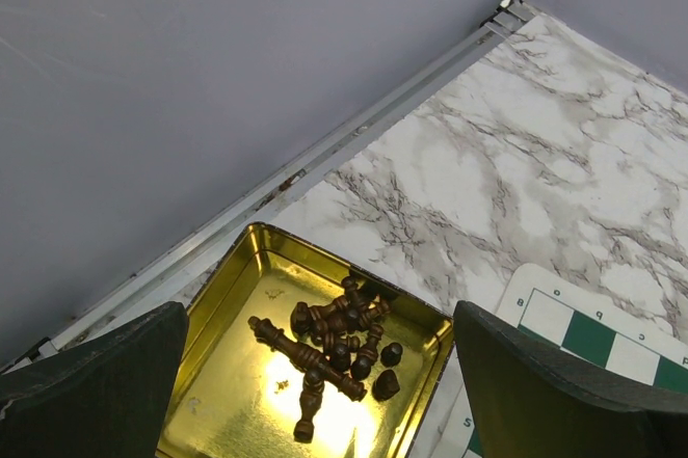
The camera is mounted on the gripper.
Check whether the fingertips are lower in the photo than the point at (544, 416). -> Nope
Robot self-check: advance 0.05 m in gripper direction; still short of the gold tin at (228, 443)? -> Nope
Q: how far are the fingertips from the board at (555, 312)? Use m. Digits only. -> 0.293
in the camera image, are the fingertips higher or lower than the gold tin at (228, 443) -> Higher
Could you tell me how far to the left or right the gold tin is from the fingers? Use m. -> left: 0.071
